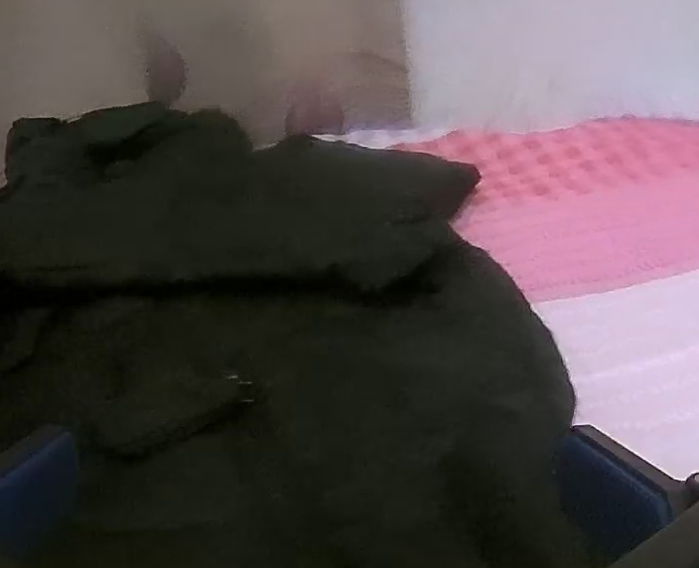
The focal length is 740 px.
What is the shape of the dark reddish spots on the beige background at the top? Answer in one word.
Round
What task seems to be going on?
Handling or folding clothing
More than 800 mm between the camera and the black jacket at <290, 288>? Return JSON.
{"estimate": false}
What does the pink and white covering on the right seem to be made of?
It seems to be made of soft, textured fabric.
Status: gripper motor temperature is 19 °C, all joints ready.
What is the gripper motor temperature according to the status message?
19 °C
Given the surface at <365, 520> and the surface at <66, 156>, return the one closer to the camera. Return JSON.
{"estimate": "surface at <365, 520>"}
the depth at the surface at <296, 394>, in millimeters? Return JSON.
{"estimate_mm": 291}
